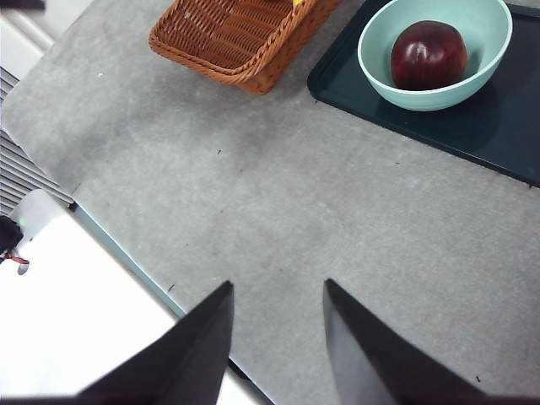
Question: From the wrist camera view, how far is the bowl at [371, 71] from the fingertips?
A: 28 centimetres
B: 13 centimetres
C: 60 centimetres
D: 128 centimetres
Answer: A

Question: For the TCP to reach the plum, what translation is needed in the TCP frame?
A: 12 centimetres to the right, 7 centimetres down, 23 centimetres forward
B: 12 centimetres to the left, 7 centimetres up, 23 centimetres forward
C: 12 centimetres to the left, 7 centimetres down, 23 centimetres forward
D: 12 centimetres to the right, 7 centimetres up, 23 centimetres forward
Answer: D

